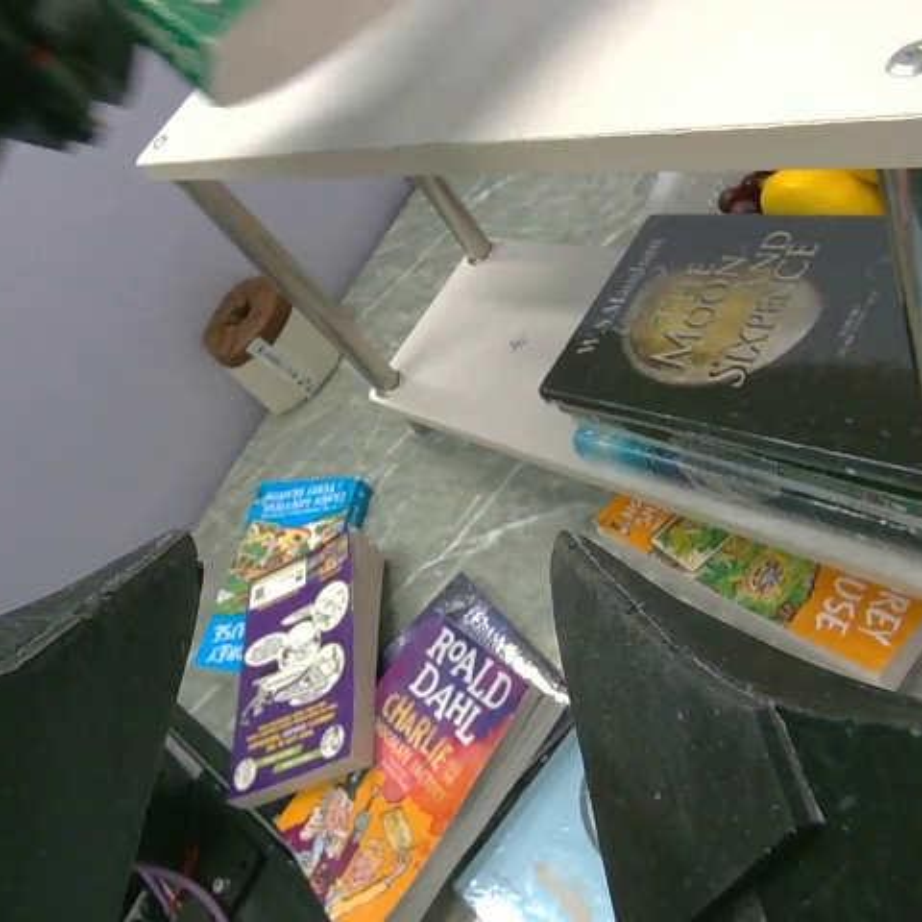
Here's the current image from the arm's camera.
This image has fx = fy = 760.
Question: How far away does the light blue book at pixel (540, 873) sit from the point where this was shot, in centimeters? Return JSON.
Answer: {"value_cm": 45.9}

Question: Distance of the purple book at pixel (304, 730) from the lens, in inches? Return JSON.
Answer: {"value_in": 22.0}

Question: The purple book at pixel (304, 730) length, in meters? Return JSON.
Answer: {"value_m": 0.194}

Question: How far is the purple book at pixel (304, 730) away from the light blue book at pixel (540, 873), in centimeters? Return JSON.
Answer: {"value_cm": 19.3}

